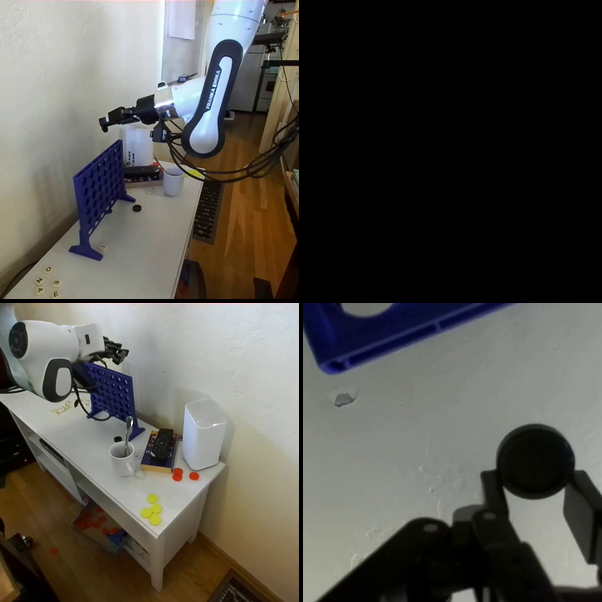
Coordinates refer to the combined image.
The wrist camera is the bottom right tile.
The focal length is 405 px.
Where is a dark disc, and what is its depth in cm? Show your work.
Position in the image: (535, 457)
Edges: (496, 461), (574, 461)
Span in the image = 574 − 496 = 78 px
True span ≈ 3.2 cm
Distance = focal length × true span ÷ span in the image = 405 × 3.2 ÷ 78 = 16.6 cm
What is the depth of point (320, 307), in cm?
13.7
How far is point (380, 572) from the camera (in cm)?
10.1
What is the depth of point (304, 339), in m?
0.29
